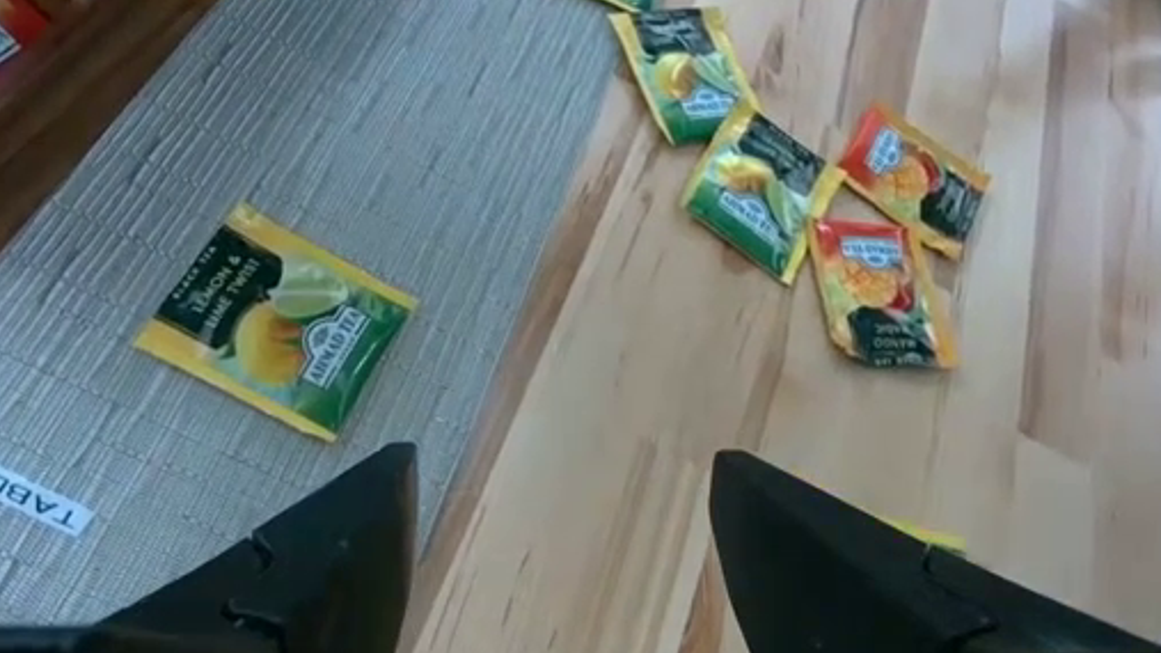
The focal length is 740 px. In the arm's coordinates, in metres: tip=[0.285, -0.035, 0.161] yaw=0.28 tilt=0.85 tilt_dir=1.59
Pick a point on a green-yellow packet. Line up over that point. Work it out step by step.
Green-yellow packet: at (273, 321)
Spot straight below the gripper: (409, 620)
Offset right in the picture ≈ -0.057 m
Offset up in the picture ≈ 0.098 m
Picture right, in the arm's axes = (cos(yaw), sin(yaw)) = (cos(0.28), sin(0.28)) = (0.961, 0.276)
Picture up, in the arm's axes = (-sin(yaw), cos(yaw)) = (-0.276, 0.961)
Move = offset right × picture right + offset up × picture up = -0.057 × (0.961, 0.276) + 0.098 × (-0.276, 0.961) = (-0.082, 0.078) m
Goal = tip + move = (0.285, -0.035) + (-0.082, 0.078) = (0.203, 0.043) m
Length of the move = √((-0.082)² + 0.078²) = 0.113 m
Lined up before moving (within 0.02 m)? 0.113 ≥ 0.02, so no
